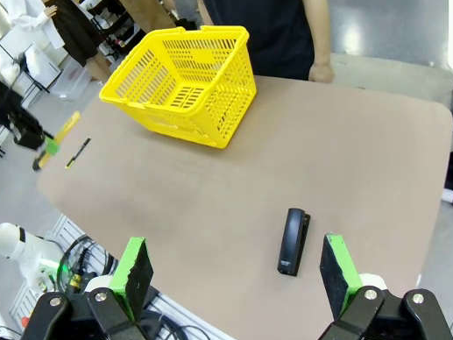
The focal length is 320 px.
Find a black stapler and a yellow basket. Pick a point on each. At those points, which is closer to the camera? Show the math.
Black stapler: pixel (297, 223), depth ≈ 53.3 cm
Yellow basket: pixel (186, 83), depth ≈ 94.5 cm
Depths: 53.3 < 94.5
Answer: black stapler
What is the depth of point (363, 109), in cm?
66.4
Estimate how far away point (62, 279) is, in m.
0.883
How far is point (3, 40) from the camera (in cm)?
332.0
